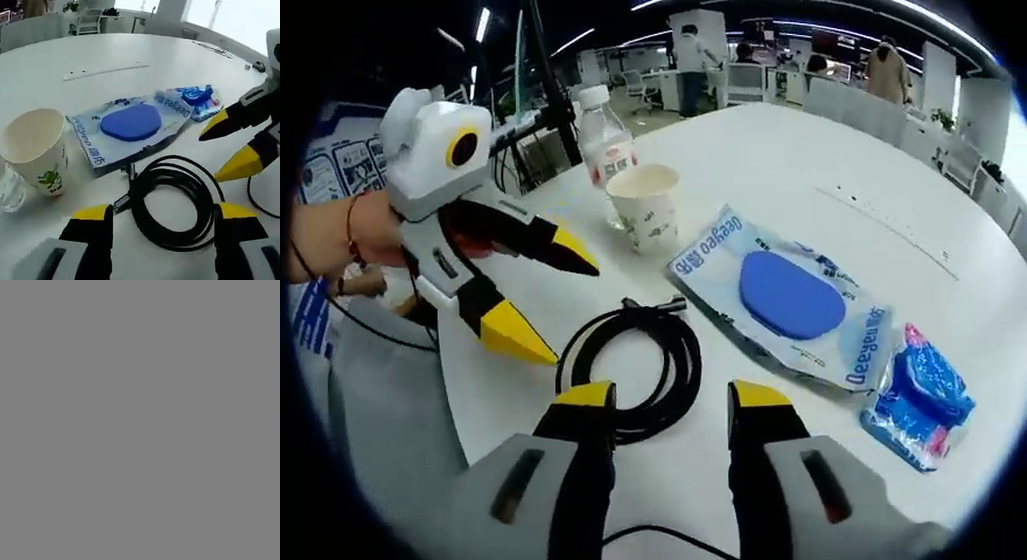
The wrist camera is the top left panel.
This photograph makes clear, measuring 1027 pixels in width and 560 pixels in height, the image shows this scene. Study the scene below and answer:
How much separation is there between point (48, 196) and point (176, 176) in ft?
0.531

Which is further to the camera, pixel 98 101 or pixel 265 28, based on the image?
pixel 265 28

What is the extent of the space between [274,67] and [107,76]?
370 mm

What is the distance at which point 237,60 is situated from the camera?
46.36 inches

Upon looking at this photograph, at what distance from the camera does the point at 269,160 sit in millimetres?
93

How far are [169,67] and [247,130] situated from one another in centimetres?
34.6

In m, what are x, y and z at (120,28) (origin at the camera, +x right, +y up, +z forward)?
(-0.504, 2.303, 2.764)

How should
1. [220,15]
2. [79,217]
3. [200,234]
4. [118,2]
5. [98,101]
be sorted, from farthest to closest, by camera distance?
[118,2], [220,15], [98,101], [200,234], [79,217]

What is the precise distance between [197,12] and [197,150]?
113.92 inches

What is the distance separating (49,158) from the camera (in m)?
0.121

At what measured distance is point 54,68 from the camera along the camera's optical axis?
0.399 metres

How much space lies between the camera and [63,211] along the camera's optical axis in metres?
0.154

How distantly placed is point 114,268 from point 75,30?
3403mm

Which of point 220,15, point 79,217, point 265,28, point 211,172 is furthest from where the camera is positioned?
point 220,15

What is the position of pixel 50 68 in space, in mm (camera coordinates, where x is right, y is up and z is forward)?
(-279, 209, 397)

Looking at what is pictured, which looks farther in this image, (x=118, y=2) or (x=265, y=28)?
(x=118, y=2)

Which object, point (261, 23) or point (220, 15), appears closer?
point (261, 23)

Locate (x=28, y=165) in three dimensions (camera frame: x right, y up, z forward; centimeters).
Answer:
(-9.2, -2.1, 10.7)

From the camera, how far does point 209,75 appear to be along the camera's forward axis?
55.5 cm

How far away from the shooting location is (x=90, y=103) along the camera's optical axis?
0.299 metres

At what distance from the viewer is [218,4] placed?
5.334 ft

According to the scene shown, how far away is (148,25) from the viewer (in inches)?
54.59

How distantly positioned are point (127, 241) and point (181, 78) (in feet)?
1.533
